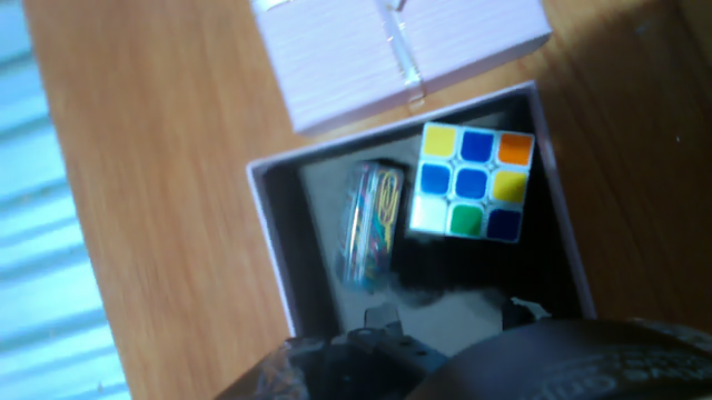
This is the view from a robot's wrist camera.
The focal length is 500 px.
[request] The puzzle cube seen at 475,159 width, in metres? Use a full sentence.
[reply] The span of the puzzle cube seen at 475,159 from edge to edge is 0.054 m.
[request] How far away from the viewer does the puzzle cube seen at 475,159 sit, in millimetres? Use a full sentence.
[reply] Seen from the camera, the puzzle cube seen at 475,159 lies at a depth of 252 mm.
